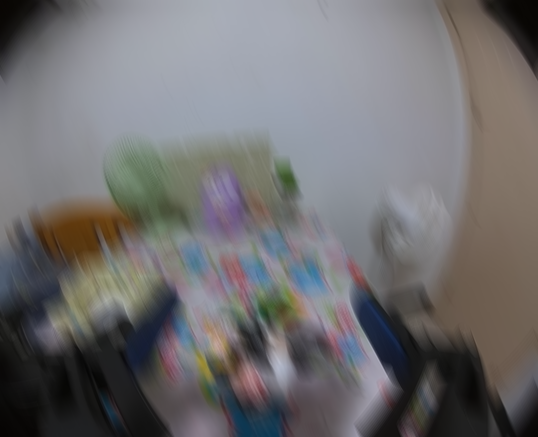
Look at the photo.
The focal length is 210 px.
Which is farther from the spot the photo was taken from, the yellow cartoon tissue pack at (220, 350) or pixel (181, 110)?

pixel (181, 110)

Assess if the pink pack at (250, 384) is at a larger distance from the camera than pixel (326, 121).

Nope.

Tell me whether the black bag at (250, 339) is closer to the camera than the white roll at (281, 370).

Nope.

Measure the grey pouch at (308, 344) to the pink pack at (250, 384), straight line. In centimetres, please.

9.0

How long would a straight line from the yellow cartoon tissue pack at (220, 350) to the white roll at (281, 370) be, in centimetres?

7.9

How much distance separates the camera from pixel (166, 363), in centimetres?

23.3

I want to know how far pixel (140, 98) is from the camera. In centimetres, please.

56.7

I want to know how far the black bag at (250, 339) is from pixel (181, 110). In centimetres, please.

74.2

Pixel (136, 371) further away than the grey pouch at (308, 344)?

Nope.

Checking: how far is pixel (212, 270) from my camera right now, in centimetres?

46.2

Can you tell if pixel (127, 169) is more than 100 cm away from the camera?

Nope.

